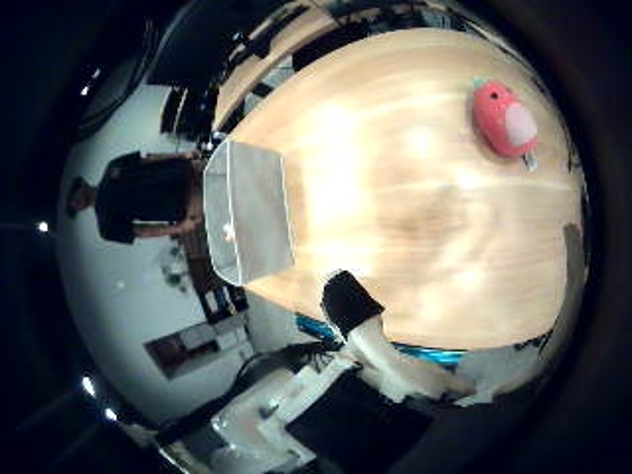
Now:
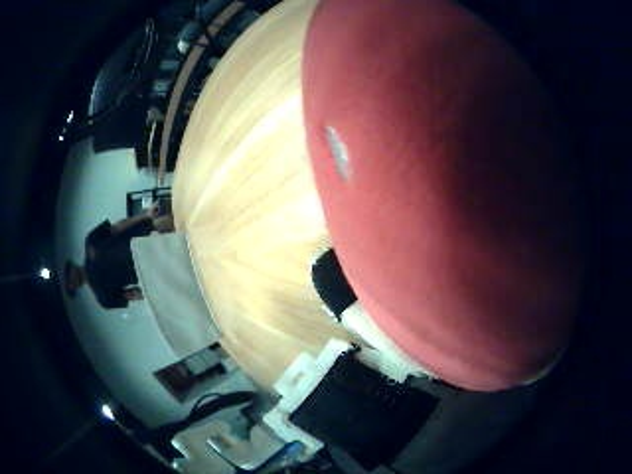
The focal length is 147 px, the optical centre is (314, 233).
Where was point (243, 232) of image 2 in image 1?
[422, 129]
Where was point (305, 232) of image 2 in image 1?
[457, 130]
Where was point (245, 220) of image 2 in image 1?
[425, 125]
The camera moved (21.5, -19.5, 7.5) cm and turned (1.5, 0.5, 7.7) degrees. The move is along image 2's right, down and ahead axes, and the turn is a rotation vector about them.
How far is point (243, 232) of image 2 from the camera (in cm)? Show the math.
Match in image 1: (422, 129)
Lens distortion: too large to triangulate
Depth ≈ 11.1 cm
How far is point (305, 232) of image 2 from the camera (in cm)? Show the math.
Match in image 1: (457, 130)
Lens distortion: too large to triangulate
Depth ≈ 7.3 cm
